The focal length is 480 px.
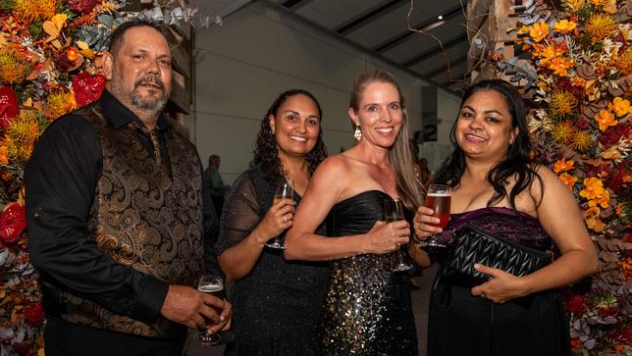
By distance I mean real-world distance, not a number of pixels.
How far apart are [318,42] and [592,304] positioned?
1025 centimetres

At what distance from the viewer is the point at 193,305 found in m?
1.67

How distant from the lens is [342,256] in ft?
6.54

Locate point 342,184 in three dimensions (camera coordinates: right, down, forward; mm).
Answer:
(112, 30, 2076)

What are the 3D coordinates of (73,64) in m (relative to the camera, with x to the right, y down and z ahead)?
(-1.02, -0.48, 2.02)

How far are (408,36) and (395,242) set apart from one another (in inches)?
491

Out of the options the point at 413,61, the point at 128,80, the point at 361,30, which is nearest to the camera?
the point at 128,80

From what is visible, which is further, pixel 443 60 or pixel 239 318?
pixel 443 60

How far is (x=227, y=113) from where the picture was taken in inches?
362

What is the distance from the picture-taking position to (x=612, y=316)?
2499 millimetres

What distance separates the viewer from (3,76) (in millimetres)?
1817

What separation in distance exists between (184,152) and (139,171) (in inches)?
12.2

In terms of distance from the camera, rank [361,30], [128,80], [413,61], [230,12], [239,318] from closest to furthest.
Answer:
[128,80], [239,318], [230,12], [361,30], [413,61]

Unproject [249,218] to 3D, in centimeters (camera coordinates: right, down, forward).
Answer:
(-31, 19, 226)

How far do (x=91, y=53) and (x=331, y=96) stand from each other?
1103 cm

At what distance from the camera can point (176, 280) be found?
1774mm

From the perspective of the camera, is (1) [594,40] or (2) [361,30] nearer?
(1) [594,40]

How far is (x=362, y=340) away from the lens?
79.2 inches

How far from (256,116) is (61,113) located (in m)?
8.16

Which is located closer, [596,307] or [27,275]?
[27,275]

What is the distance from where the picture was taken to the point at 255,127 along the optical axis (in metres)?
10.0

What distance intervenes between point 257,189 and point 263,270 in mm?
389

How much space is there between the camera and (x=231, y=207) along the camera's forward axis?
2292 mm
